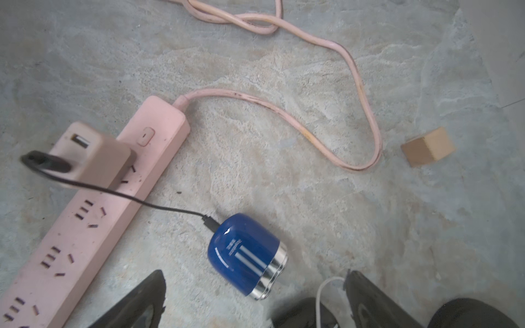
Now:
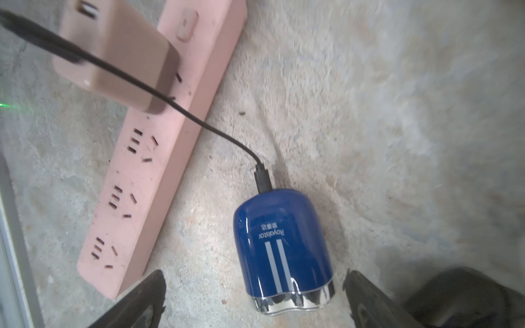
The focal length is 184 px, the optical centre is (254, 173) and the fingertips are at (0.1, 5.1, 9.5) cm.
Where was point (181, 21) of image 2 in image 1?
[142, 134]
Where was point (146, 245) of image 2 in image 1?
[72, 302]
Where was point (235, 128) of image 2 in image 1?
[172, 202]
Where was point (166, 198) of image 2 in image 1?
[103, 257]
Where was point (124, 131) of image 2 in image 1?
[74, 200]
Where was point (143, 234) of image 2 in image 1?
[73, 291]
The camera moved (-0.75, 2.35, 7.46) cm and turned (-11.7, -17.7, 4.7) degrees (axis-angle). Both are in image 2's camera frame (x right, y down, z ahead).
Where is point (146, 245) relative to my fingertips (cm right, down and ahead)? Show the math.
Match in image 1: (72, 302)
Lens distortion: small, but non-square pixels can throw off triangulation
Estimated depth ≈ 15.2 cm
Right of the camera ≈ -8.9 cm
Down from the camera ≈ 5.5 cm
From the fingertips = (right, down, depth) - fingertips = (-8.9, 5.5, 15.2) - (0.1, 5.1, 9.5) = (-9.0, 0.4, 5.7) cm
Between the fingers? no
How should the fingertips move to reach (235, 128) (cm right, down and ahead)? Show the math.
Match in image 1: (172, 202)
Lens distortion: small, but non-square pixels can throw off triangulation
Estimated depth ≈ 14.4 cm
Right of the camera ≈ -1.5 cm
Down from the camera ≈ -3.3 cm
From the fingertips = (right, down, depth) - fingertips = (-1.5, -3.3, 14.4) - (0.1, 5.1, 9.5) = (-1.6, -8.4, 4.9) cm
Between the fingers? no
